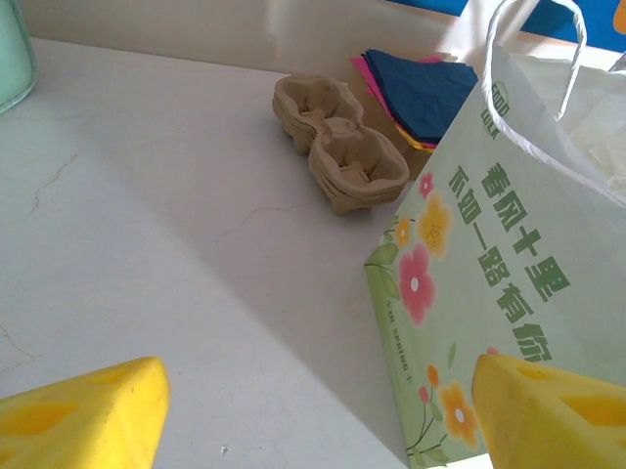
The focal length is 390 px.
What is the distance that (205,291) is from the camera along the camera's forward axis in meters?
0.37

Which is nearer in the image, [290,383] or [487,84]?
[487,84]

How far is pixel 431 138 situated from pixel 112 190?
0.39 meters

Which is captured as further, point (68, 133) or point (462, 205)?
point (68, 133)

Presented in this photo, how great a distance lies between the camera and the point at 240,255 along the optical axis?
406 millimetres

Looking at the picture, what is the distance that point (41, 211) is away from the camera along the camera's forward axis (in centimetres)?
37.8

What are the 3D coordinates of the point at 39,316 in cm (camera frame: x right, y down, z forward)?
(-23.1, 6.9, 32.1)

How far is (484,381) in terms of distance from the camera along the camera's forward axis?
0.291ft

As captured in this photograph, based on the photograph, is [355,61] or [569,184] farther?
[355,61]

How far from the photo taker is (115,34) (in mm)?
570

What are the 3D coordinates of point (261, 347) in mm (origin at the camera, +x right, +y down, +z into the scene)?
(-48, 105, 354)

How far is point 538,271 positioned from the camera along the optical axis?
0.20 m

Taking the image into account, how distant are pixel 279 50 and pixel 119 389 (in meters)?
0.65

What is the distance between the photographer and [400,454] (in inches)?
12.96

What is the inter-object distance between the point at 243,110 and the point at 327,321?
0.33 metres

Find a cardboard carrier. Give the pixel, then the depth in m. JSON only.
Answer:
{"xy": [337, 147], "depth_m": 0.465}

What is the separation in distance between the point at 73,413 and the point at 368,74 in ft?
1.90

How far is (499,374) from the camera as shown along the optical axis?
0.08m
